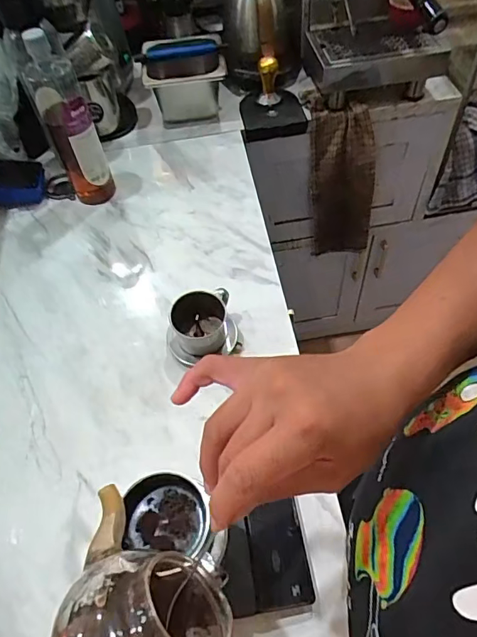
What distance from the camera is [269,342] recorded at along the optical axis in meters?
0.65

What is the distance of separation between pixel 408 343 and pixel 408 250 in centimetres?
105.1

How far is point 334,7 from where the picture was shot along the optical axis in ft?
2.94

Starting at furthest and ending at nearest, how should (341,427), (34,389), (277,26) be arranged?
(277,26) > (34,389) > (341,427)

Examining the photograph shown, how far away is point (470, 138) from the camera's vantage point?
107.1cm

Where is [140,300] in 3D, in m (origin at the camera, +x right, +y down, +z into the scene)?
(-0.146, -0.027, 0.699)

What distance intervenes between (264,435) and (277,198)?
2.939 feet

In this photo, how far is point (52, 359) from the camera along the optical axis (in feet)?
2.14

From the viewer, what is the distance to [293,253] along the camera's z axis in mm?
1210

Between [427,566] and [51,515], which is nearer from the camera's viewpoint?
[427,566]

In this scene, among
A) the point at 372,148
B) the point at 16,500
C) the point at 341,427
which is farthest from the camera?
the point at 372,148

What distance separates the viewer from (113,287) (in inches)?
28.05

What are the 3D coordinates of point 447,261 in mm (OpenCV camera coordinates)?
(155, -42, 349)

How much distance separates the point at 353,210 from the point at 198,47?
50.0 cm

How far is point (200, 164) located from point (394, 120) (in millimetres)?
411

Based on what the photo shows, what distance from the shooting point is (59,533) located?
51.4 cm

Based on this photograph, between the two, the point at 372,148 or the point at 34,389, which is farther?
the point at 372,148

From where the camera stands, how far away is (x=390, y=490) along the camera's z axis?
321 millimetres

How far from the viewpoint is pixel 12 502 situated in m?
0.54

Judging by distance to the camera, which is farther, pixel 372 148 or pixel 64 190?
pixel 372 148

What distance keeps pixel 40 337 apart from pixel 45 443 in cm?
16.2

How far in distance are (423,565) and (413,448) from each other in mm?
74

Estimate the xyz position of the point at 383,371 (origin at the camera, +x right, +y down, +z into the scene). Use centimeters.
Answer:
(8.7, 3.2, 28.3)
